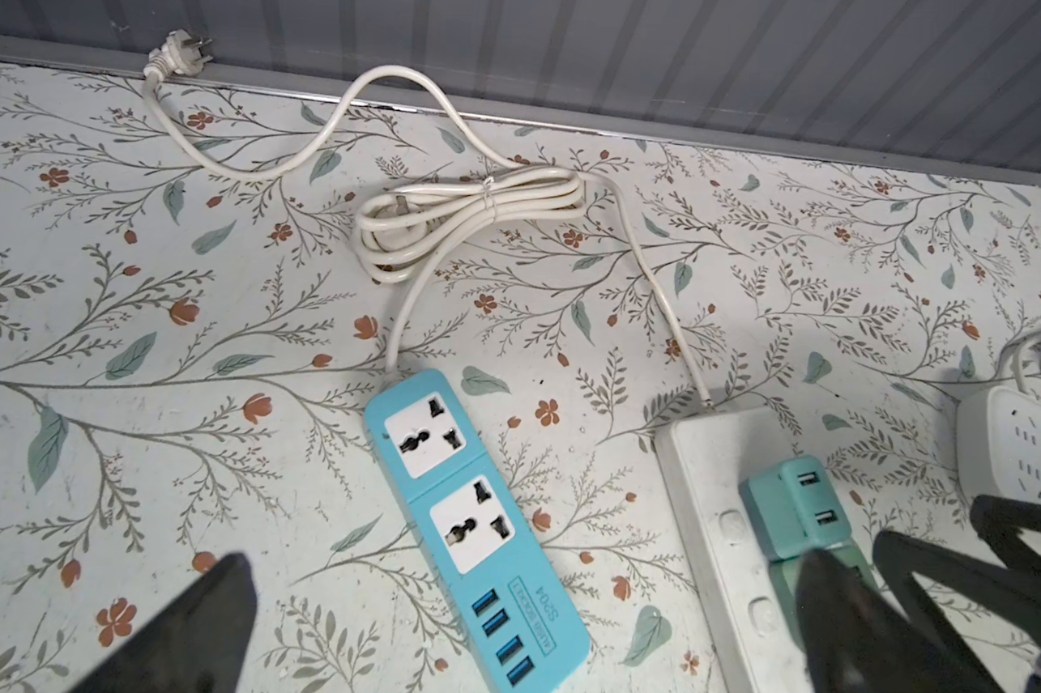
> For a 100 millimetres opening, is the blue power strip at 477,542 narrow enough?
Yes
